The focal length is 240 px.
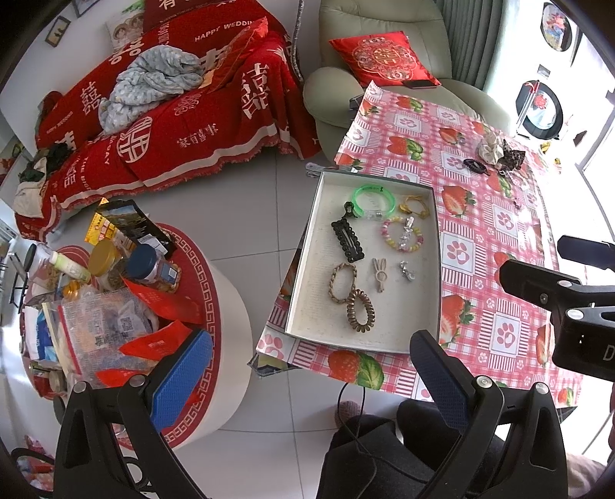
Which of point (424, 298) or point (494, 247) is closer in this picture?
point (424, 298)

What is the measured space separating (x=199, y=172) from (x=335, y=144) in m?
0.744

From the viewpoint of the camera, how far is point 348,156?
0.470 m

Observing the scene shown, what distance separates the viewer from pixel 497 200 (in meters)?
0.400

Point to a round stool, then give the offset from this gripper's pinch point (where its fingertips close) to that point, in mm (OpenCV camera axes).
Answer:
(227, 326), offset (-217, 135, 450)

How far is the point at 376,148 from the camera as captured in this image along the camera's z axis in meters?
0.476

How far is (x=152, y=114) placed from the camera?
871 mm

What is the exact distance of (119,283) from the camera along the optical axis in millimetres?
507

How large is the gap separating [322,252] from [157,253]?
16.55 inches

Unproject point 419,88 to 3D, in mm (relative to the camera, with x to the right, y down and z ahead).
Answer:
(491, -778, 767)

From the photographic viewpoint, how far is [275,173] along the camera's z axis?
1.172m

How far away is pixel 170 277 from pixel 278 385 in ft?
1.781

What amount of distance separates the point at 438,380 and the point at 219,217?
116.9cm

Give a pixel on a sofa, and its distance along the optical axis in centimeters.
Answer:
(173, 127), 86.6 centimeters

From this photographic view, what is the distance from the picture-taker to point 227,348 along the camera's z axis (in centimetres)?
56.0

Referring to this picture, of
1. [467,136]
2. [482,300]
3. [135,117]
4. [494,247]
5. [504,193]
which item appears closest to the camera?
[482,300]

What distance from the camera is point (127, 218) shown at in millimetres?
456

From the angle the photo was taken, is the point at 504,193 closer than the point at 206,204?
Yes

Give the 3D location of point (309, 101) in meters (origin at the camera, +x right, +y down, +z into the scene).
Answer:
(-0.001, -0.589, 0.724)
